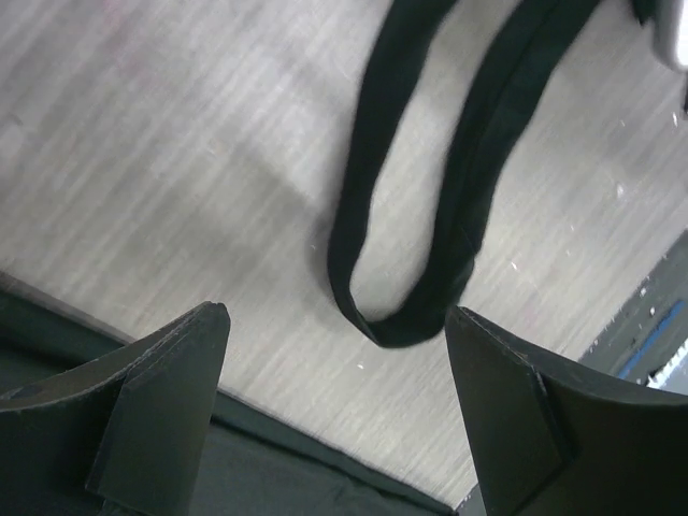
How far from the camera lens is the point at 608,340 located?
1.160ft

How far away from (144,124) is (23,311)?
92 mm

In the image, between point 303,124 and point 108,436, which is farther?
point 303,124

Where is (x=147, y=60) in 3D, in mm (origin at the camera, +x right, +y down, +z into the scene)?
(-80, -81, 170)

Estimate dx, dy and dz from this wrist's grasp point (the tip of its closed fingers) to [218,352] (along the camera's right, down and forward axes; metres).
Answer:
(-0.038, 0.012, -0.010)

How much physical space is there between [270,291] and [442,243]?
107mm

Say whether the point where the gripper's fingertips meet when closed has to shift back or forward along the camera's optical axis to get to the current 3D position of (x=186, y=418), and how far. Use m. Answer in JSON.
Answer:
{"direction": "back", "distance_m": 0.040}

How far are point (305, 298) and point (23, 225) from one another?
13.1 centimetres

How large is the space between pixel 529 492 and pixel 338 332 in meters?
0.168

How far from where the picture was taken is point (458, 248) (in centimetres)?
26.0

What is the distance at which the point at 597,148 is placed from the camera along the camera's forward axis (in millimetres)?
281

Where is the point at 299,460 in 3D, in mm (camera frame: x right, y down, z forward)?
(-28, 121, 255)

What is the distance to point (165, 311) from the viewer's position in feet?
0.668

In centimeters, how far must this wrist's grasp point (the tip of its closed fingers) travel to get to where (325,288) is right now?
8.5

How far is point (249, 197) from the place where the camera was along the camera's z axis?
0.665 ft

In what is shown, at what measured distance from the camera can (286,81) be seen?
0.193 metres

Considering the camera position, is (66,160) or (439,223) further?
(439,223)

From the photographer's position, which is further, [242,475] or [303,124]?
[242,475]

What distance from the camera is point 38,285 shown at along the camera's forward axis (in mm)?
179

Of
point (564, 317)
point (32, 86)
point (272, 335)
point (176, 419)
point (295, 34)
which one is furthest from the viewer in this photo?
point (564, 317)

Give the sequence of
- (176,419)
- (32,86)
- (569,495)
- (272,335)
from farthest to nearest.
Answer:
(272,335)
(32,86)
(176,419)
(569,495)

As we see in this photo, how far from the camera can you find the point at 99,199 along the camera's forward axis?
0.179 metres

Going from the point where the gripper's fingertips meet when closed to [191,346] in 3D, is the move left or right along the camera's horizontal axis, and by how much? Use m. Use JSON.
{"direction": "left", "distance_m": 0.038}

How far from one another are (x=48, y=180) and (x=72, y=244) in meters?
0.028

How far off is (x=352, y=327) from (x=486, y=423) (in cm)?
14.5

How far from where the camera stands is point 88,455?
0.221ft

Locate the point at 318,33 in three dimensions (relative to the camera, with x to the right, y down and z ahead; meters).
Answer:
(-0.012, -0.104, 0.192)
